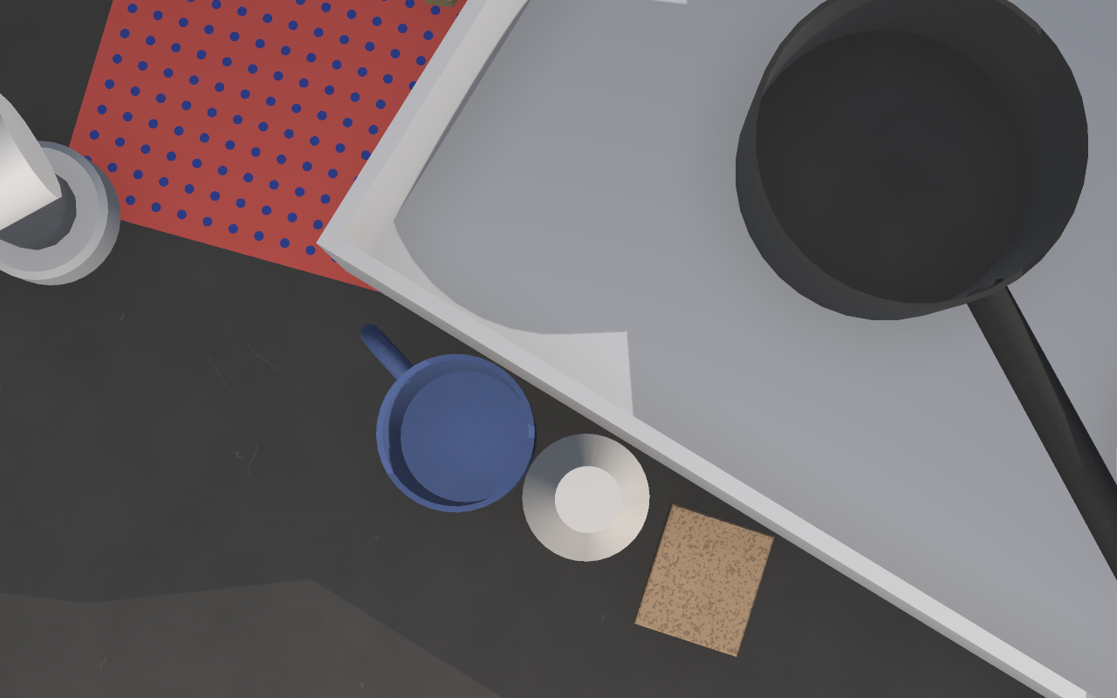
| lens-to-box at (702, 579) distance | 93 centimeters |
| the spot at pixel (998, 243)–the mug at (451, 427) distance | 32 centimeters |
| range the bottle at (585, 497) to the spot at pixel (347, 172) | 28 centimeters |
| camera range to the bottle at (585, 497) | 78 centimeters |
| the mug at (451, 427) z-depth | 95 centimeters |
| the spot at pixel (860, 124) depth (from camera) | 96 centimeters |
